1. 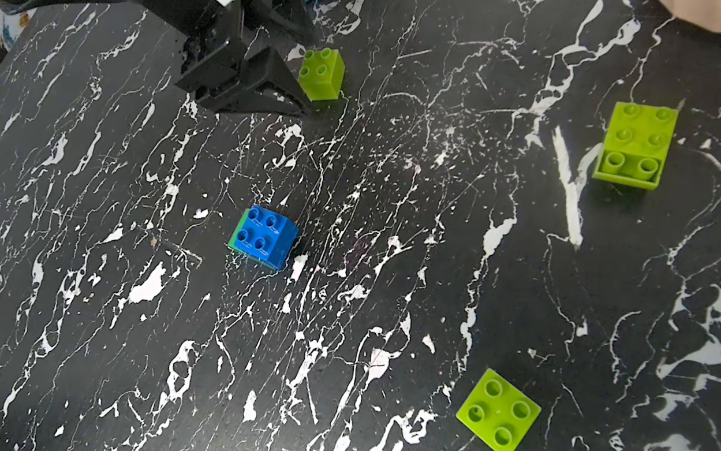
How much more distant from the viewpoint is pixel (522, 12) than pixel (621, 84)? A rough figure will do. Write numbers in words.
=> Five centimetres
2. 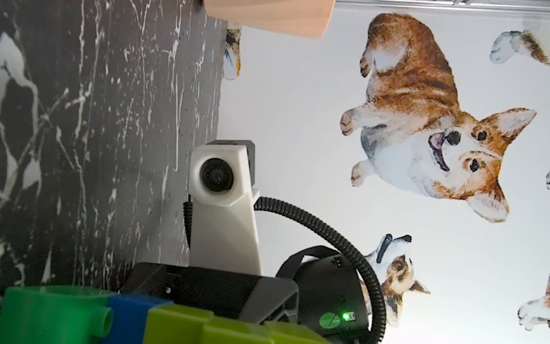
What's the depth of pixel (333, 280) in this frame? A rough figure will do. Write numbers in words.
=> Twenty-seven centimetres
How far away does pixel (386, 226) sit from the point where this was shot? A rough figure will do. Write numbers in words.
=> Seventy-seven centimetres
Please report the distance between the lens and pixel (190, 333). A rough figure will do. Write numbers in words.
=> Ten centimetres
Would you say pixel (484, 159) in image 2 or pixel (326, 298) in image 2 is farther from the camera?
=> Pixel (484, 159) in image 2
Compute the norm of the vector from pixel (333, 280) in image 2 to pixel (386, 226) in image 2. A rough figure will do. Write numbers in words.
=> Fifty-four centimetres
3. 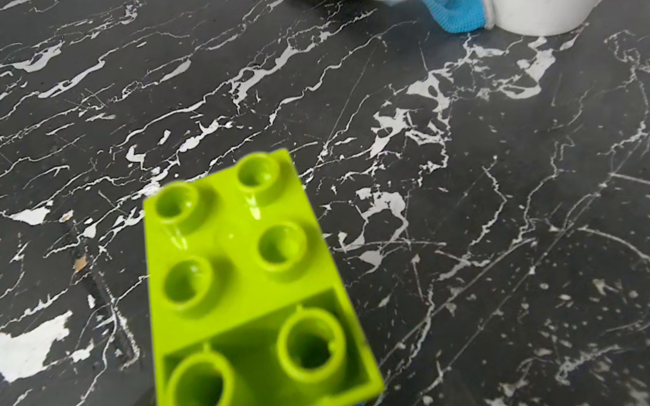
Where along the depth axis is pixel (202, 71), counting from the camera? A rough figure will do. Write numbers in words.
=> Twenty-five centimetres
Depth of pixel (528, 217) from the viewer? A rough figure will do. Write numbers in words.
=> Seventeen centimetres
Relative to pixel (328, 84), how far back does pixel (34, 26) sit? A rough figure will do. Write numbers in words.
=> Eight centimetres
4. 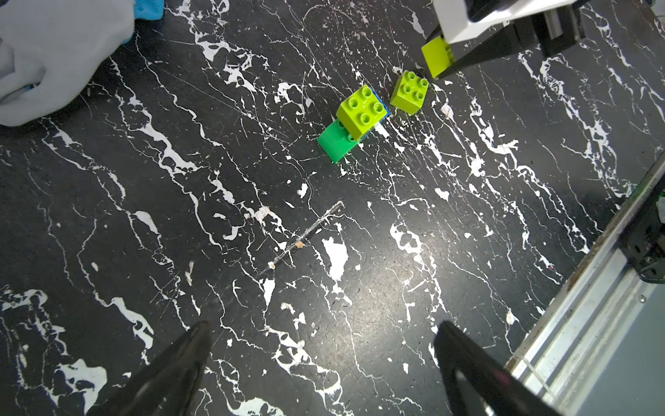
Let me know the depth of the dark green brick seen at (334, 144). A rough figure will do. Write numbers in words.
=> Twenty-four centimetres
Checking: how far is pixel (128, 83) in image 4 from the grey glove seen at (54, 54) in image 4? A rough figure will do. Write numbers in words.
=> Five centimetres
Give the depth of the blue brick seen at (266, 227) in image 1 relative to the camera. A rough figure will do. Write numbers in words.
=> Twenty-nine centimetres
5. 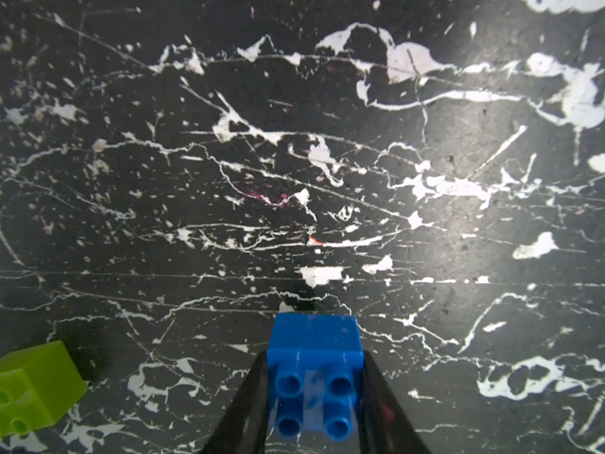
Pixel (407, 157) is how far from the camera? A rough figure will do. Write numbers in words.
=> Eleven centimetres
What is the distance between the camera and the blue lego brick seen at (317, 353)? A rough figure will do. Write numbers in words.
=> Eight centimetres
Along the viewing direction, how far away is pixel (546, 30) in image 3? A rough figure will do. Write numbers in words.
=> Twenty-four centimetres
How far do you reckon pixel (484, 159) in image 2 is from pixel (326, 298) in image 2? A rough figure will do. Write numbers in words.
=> Sixty-seven centimetres
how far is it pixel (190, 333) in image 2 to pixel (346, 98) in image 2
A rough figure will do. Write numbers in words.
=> Seventy-two centimetres
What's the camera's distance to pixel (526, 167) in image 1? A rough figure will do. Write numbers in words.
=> Twenty-seven centimetres
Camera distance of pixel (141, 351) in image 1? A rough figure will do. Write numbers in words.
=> Thirty-one centimetres
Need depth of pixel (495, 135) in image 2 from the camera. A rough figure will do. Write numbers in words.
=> Eighty-one centimetres
